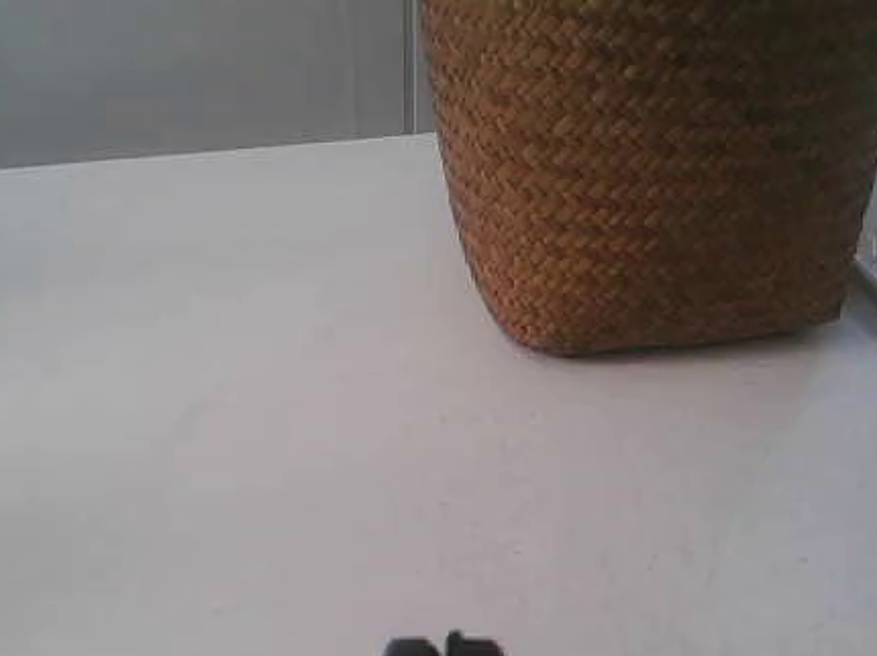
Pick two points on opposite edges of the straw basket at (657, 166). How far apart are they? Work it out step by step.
Physical span ≈ 18.4 cm
Opposite edges: (445, 178), (873, 178)
Span in the image = 873 - 445 = 428 px
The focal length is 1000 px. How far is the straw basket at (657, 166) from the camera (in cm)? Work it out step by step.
Depth = focal length × physical span / span in the image = 1000 × 18.4 / 428 = 43.0 cm
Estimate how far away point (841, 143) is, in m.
0.40
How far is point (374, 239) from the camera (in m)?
0.60
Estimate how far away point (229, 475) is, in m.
0.40
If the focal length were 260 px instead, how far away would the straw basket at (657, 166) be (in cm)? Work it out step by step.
Depth = focal length × physical span / span in the image = 260 × 18.4 / 428 = 11.2 cm
